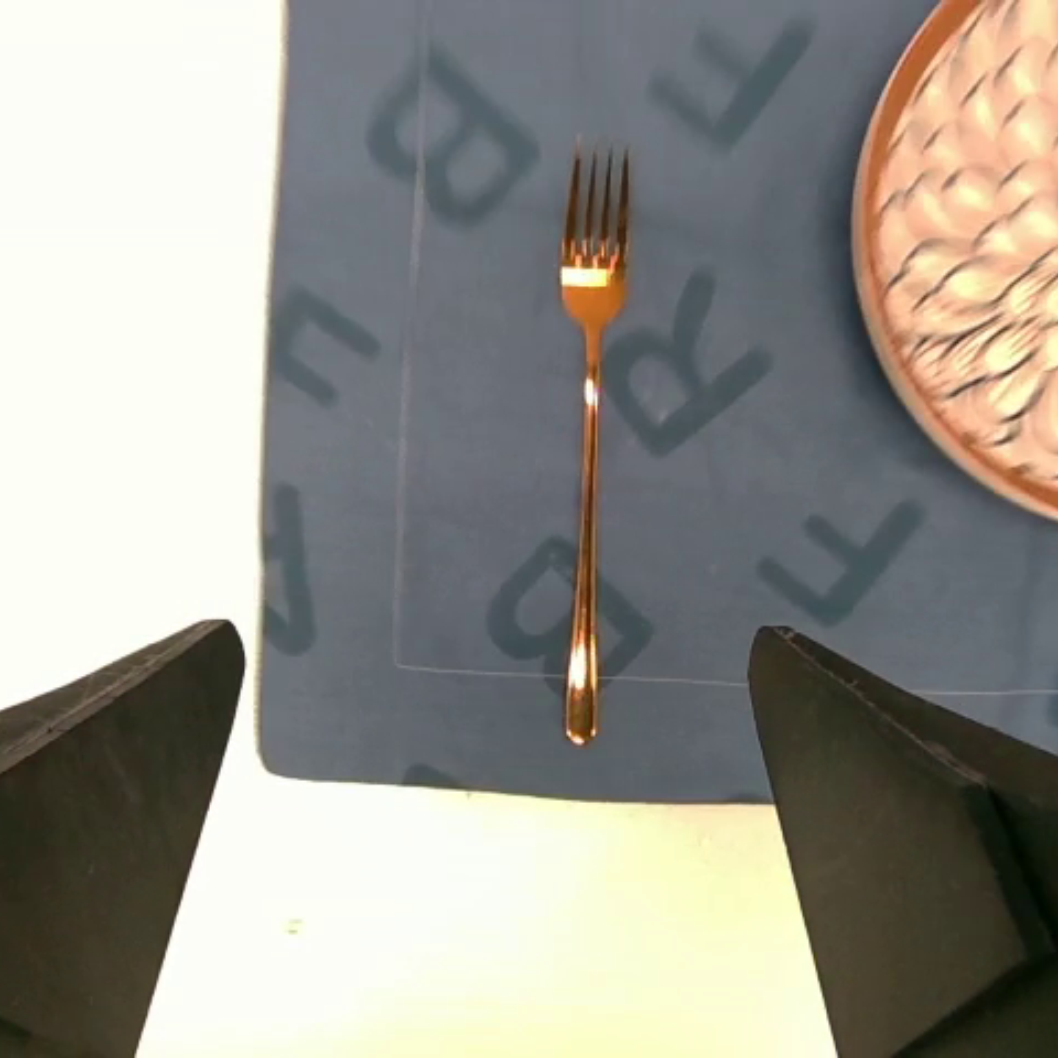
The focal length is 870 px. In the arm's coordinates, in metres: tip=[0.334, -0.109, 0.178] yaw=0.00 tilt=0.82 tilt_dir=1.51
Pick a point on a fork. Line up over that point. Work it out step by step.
Fork: at (585, 441)
Spot straight below the gripper: (487, 560)
Error right in the image ≈ 0.036 m
Error up in the image ≈ 0.043 m
Image right, in the arm's axes = (cos(yaw), sin(yaw)) = (cos(0.00), sin(0.00)) = (1.000, 0.000)
Image up, in the arm's axes = (-sin(yaw), cos(yaw)) = (0.000, 1.000)
Move = error right × image right + error up × image up = 0.036 × (1.000, 0.000) + 0.043 × (0.000, 1.000) = (0.036, 0.043) m
Goal = tip + move = (0.334, -0.109) + (0.036, 0.043) = (0.370, -0.066) m
Length of the move = √(0.036² + 0.043²) = 0.056 m
Lined up before the move (within 0.02 m)? 0.056 ≥ 0.02, so no
